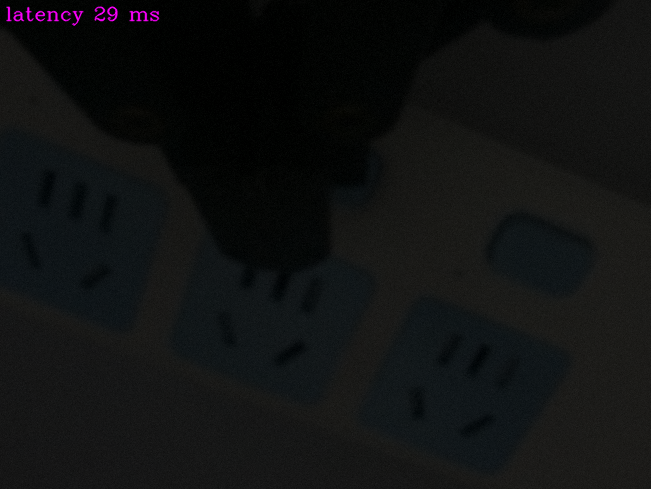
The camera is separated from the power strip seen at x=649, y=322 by 11.6cm.
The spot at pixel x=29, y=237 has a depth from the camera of 12.3cm.
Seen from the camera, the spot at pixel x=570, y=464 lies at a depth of 13.0cm.
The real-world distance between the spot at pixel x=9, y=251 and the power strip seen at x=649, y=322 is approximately 12.6cm.
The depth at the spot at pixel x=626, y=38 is 12.5cm.
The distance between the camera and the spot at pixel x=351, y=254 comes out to 11.7cm.
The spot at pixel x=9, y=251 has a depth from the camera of 12.5cm.
